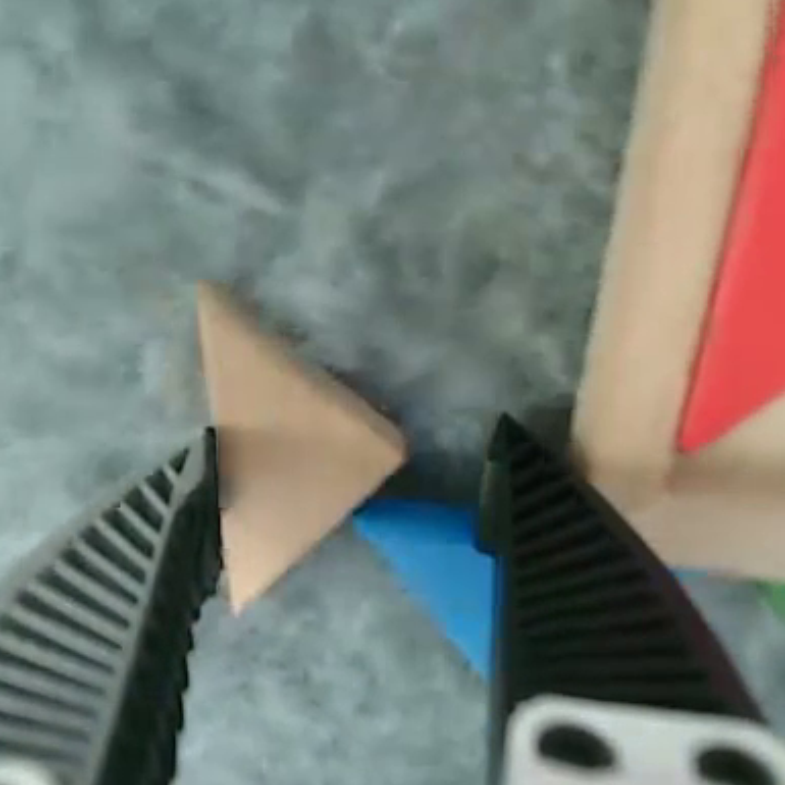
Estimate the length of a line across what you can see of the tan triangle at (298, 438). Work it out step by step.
Real span ≈ 2.3 cm
Edges: (221, 447), (393, 428)
Apparent span = sqrt((393 - 221)^2 + (447 - 428)^2) = 173 px
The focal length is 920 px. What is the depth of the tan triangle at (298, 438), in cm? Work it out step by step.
Distance = focal length * real span / apparent span = 920 * 2.3 / 173 = 12.2 cm
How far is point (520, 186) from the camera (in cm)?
11.9
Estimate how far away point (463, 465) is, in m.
0.131
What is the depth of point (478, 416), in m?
0.129
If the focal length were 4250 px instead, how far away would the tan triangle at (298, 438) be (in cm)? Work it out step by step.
Distance = focal length * real span / apparent span = 4250 * 2.3 / 173 = 56.5 cm
